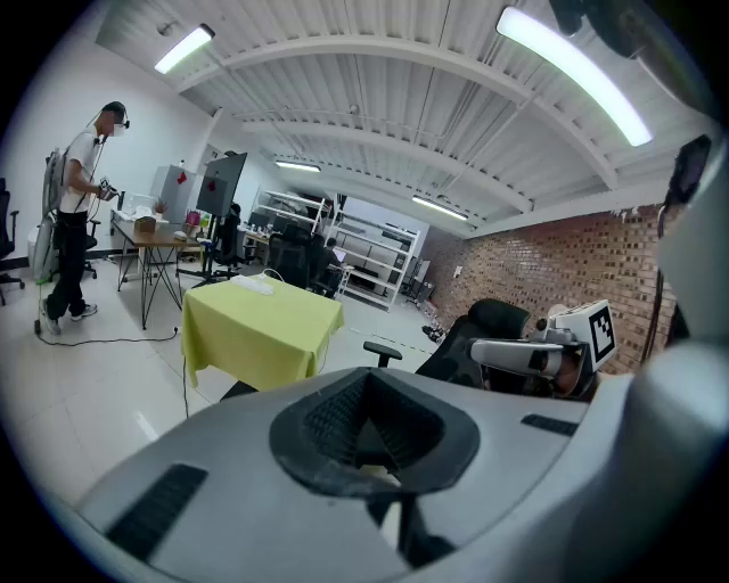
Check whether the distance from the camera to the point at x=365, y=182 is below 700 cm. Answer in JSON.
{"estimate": true}

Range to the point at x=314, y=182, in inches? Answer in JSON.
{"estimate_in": 163.5}

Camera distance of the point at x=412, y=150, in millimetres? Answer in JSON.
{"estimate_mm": 2064}

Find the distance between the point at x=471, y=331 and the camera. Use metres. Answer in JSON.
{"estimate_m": 0.791}

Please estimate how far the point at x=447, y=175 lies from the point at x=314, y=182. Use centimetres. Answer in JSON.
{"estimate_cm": 333.6}

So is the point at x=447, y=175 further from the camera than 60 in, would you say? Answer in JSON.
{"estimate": true}

